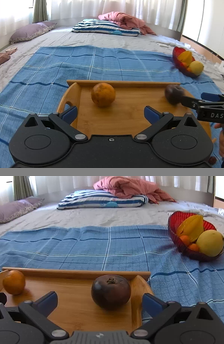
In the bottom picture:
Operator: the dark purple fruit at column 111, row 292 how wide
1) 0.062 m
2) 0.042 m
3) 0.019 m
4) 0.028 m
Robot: 1
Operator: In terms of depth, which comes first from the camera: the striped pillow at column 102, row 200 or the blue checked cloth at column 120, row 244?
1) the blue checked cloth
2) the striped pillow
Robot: 1
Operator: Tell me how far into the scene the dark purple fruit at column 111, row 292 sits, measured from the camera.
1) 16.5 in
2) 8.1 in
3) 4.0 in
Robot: 2
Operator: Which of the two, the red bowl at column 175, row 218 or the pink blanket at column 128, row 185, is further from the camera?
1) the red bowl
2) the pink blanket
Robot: 2
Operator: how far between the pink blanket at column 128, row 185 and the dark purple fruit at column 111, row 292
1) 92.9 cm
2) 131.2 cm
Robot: 1
